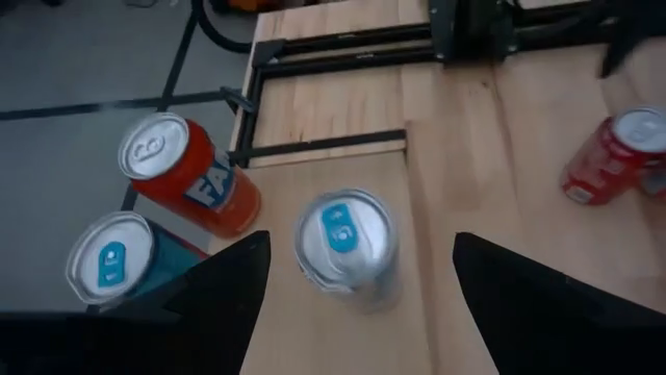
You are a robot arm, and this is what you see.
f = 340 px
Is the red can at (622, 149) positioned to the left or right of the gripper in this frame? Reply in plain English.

Horizontally, the red can at (622, 149) is offset from the gripper to the right.

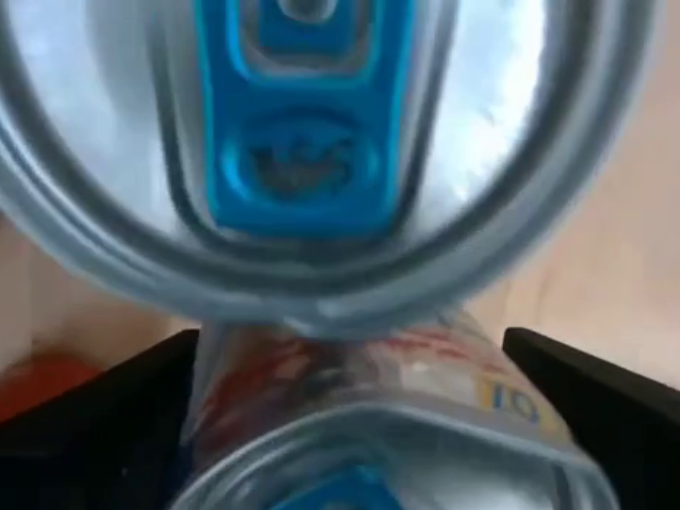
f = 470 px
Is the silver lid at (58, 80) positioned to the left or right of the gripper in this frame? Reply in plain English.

Horizontally, the silver lid at (58, 80) is offset from the gripper to the left.

